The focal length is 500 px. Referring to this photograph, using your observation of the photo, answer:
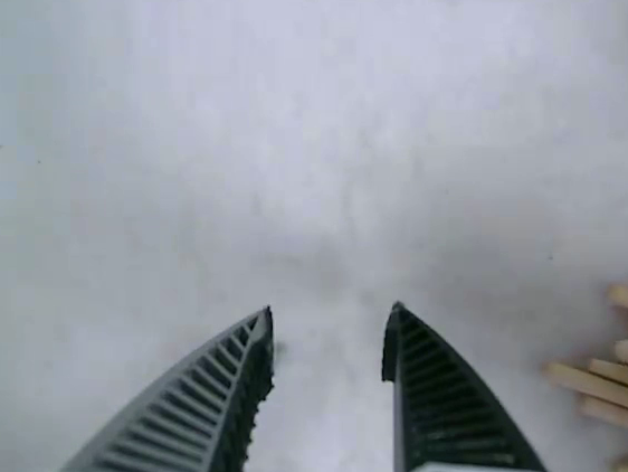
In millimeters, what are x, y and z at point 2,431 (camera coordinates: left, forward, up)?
(98, 158, -62)

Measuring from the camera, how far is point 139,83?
153 mm

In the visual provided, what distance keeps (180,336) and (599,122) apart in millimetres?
136

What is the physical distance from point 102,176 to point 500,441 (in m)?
0.13

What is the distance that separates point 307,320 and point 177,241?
0.152 ft

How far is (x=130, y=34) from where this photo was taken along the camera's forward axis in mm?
153

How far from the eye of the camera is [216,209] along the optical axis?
15.2 centimetres

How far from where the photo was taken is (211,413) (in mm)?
94

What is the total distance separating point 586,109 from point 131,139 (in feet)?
0.43

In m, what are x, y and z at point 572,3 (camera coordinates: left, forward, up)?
(-0.072, 0.143, 0.065)

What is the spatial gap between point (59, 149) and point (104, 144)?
0.047 feet

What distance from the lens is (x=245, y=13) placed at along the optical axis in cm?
15.0

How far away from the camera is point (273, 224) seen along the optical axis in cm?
15.1

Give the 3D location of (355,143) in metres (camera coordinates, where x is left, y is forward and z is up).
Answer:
(-0.012, 0.148, 0.027)

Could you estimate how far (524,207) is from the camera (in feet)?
0.48

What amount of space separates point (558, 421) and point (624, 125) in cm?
8.5

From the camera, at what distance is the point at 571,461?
14.6cm

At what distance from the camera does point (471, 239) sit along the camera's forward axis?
5.77 inches
